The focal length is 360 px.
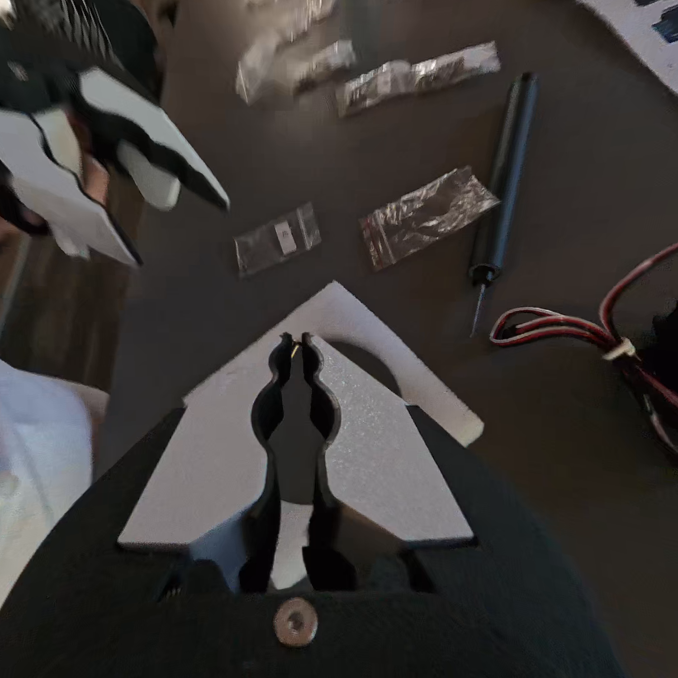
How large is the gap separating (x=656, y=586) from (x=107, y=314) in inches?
82.80

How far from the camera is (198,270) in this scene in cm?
27.5

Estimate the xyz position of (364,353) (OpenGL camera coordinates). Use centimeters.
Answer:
(1.2, -0.9, -20.3)

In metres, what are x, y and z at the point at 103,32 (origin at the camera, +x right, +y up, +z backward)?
(-1.013, 1.287, -1.559)

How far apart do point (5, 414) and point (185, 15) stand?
0.589 meters

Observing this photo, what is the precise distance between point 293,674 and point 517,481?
14.8 centimetres

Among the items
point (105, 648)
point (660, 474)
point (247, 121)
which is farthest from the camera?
point (247, 121)

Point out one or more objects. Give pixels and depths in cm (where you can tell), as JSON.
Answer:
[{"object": "foam", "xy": [342, 305], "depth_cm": 21.5}, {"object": "tiny glinting screw", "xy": [295, 349]}]

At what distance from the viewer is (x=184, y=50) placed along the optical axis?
1.530 feet

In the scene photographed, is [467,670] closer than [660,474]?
Yes

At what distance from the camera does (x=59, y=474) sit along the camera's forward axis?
0.623ft

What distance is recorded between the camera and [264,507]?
68 millimetres

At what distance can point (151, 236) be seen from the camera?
31.0 centimetres

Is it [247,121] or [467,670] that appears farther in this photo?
[247,121]

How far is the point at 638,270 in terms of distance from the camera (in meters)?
0.149

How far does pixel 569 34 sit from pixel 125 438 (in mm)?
416

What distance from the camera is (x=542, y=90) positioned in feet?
0.908

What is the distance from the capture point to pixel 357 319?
0.685 ft
